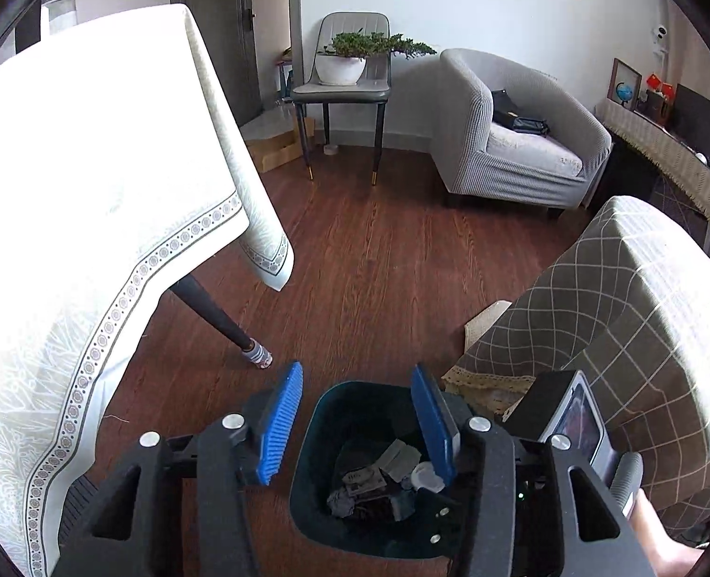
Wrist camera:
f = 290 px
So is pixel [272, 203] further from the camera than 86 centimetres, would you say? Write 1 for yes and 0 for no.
1

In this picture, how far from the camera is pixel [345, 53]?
85.3 centimetres

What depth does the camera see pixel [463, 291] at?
83.4 centimetres

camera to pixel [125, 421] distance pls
53.3 centimetres

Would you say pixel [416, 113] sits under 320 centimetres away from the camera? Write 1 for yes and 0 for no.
1

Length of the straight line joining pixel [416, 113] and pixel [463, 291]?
107.4 centimetres

